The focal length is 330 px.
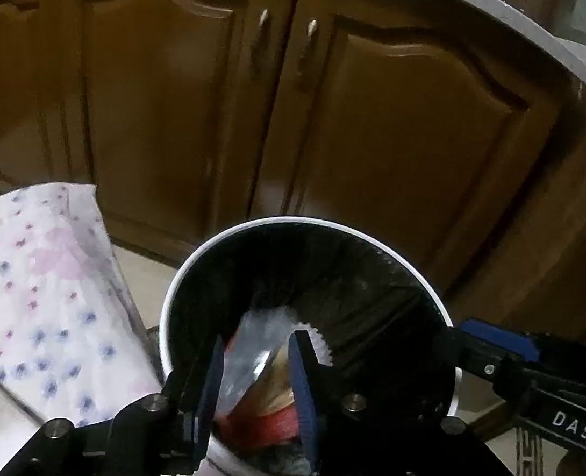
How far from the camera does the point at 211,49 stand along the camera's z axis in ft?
1.490

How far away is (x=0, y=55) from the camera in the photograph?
18.40 inches

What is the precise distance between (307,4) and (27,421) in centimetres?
53.4

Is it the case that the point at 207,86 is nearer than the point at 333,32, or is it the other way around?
the point at 333,32

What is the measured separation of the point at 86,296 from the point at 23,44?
2.292ft

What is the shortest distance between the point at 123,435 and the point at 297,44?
1.646ft

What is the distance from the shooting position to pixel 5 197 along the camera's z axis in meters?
0.232

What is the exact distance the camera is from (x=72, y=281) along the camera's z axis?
194mm

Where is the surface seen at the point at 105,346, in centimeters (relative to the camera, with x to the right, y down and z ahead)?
(-11.1, 6.4, 16.9)

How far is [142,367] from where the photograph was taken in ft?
0.558

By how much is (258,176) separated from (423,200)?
299 mm

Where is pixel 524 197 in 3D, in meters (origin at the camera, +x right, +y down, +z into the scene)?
(0.469, -0.087, 0.546)

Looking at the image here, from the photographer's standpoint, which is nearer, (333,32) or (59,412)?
(59,412)

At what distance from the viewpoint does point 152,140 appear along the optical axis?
581mm

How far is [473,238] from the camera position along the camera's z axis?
57.5 cm

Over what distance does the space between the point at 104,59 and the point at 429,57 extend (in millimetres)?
552

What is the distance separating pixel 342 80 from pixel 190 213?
41.3 centimetres

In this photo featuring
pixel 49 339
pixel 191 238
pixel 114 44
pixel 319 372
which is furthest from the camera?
pixel 191 238

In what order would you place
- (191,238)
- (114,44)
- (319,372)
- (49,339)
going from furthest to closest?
(191,238) > (114,44) > (49,339) > (319,372)

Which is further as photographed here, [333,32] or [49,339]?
[333,32]

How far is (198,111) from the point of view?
1.737 feet

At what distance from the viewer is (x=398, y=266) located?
26.1 cm

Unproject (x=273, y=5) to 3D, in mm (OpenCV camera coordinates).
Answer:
(-17, -337, 396)
